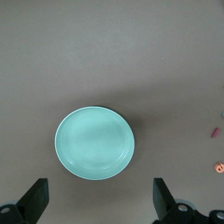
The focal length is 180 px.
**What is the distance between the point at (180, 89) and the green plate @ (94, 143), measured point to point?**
10.0 inches

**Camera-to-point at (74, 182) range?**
19.7 inches

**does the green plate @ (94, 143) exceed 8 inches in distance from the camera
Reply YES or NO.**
YES

